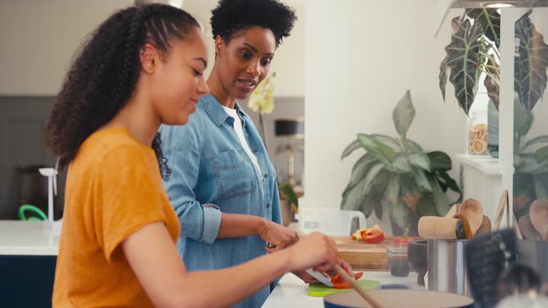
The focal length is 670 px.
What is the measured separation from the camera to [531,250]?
0.95m

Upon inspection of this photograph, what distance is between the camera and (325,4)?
364 centimetres

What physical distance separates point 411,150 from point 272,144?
4.33m

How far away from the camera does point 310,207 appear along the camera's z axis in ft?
11.7

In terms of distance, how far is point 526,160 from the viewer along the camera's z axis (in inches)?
51.8

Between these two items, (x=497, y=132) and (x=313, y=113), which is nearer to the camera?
(x=497, y=132)

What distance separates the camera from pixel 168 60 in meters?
0.99

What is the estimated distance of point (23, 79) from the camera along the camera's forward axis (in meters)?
7.11

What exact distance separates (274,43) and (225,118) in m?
0.25

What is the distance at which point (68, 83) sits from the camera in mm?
1087

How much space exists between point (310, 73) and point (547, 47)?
2539mm

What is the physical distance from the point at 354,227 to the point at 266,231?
5.49ft

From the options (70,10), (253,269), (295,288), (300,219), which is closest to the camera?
(253,269)

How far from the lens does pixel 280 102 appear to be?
752 centimetres

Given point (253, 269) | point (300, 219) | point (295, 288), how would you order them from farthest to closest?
point (300, 219) → point (295, 288) → point (253, 269)

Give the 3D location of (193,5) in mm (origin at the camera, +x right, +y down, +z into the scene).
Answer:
(-857, -1574, 7047)

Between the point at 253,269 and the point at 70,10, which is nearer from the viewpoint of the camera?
the point at 253,269

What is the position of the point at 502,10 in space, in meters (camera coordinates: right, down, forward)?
(0.56, -0.35, 1.62)

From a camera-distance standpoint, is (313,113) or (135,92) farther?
(313,113)

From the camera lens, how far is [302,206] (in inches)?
145

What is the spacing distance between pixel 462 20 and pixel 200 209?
1068 mm

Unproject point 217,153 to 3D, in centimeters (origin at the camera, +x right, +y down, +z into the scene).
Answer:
(-14, 0, 168)

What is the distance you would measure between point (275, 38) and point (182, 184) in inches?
20.9
